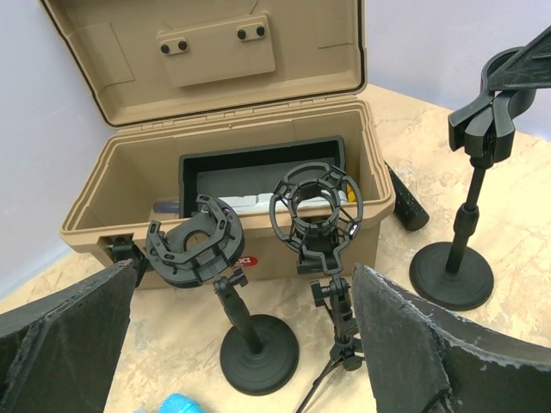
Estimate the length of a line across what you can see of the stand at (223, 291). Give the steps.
Real span ≈ 24.4 cm
Edges: (184, 223), (279, 388)
Span in the image = √((279 − 184)² + (388 − 223)²) = 190 px
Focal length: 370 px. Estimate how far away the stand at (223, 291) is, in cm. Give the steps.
Distance from the camera = focal length × real span / span in the image = 370 × 24.4 / 190 = 47.5 cm
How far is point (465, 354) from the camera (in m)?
0.07
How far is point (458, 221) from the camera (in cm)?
44.0
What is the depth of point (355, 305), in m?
0.14
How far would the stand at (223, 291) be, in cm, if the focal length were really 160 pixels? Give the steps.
Distance from the camera = focal length × real span / span in the image = 160 × 24.4 / 190 = 20.5 cm
